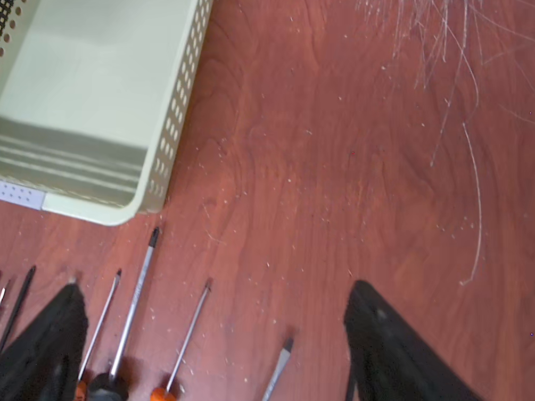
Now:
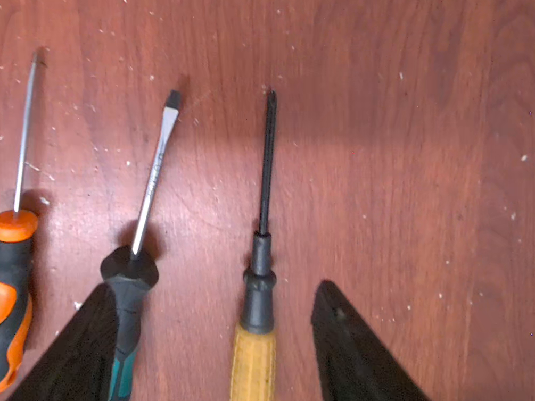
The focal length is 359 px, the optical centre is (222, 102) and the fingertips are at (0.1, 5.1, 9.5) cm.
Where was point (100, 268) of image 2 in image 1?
out of view
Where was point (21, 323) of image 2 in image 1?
out of view
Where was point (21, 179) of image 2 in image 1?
[177, 366]
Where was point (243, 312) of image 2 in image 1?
out of view
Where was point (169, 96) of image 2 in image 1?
[285, 340]
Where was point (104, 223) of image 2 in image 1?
out of view
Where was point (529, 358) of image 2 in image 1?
out of view
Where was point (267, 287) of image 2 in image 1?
out of view
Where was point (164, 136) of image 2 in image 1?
[278, 370]
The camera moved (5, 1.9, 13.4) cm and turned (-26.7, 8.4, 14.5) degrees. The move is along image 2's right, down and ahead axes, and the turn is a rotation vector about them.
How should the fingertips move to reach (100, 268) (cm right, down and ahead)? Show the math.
Match in image 1: out of view, so can't triangulate
Depth by eye ≈ 16.7 cm
Right of the camera ≈ -5.6 cm
Down from the camera ≈ 7.2 cm
Offset = (right, down, depth) - fingertips = (-5.6, 7.2, 16.7) - (0.1, 5.1, 9.5) = (-5.7, 2.1, 7.2) cm
Would closing now pinch that exact spot? no
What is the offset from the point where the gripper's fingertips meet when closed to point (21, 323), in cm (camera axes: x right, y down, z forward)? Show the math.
Match in image 1: out of view, so can't triangulate
Depth by eye ≈ 17.3 cm
Right of the camera ≈ -9.7 cm
Down from the camera ≈ 10.0 cm
Offset = (right, down, depth) - fingertips = (-9.7, 10.0, 17.3) - (0.1, 5.1, 9.5) = (-9.8, 4.9, 7.8) cm
Would closing now pinch that exact spot? no
